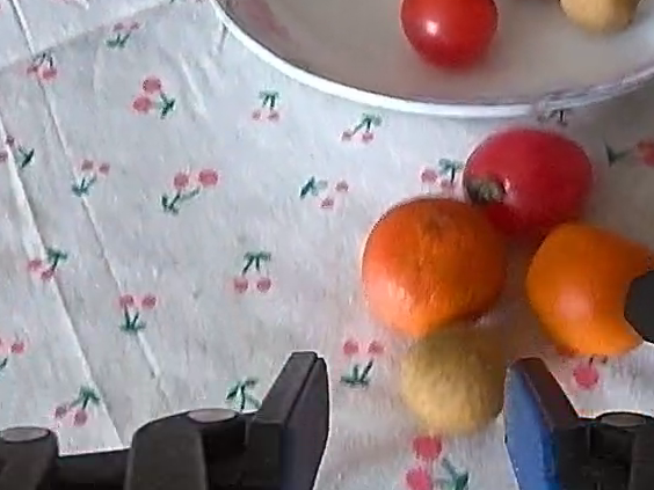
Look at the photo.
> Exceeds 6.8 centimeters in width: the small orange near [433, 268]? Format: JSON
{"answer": false}
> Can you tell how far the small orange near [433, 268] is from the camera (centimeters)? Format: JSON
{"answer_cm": 19.5}
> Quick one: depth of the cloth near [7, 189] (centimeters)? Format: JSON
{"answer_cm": 24.5}
